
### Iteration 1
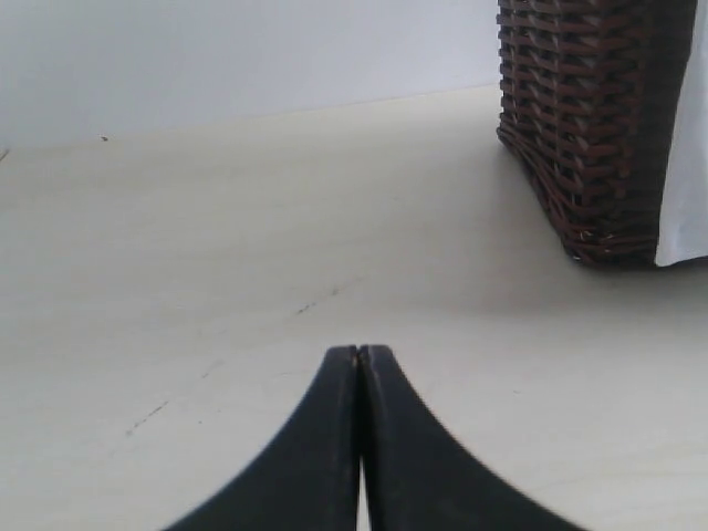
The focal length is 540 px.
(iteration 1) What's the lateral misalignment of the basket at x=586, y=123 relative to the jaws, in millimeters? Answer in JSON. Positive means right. {"right_mm": 147}

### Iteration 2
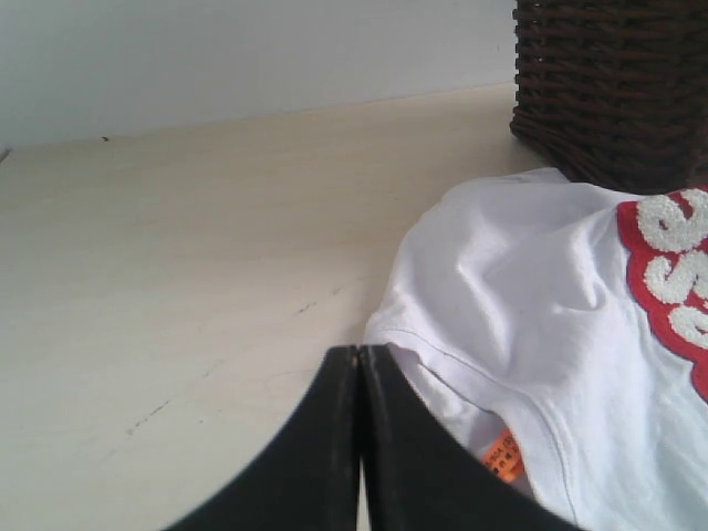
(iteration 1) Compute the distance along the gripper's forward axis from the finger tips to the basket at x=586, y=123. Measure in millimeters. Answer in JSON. {"result_mm": 251}
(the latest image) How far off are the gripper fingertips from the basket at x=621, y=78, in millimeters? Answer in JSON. {"result_mm": 358}
